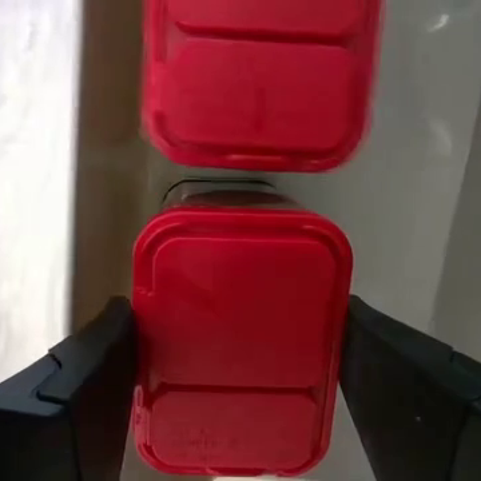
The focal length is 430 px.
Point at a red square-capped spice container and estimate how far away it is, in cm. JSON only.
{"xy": [245, 259], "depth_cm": 8.9}
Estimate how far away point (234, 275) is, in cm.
9.0
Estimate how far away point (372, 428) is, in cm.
8.4
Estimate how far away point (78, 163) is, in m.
0.176
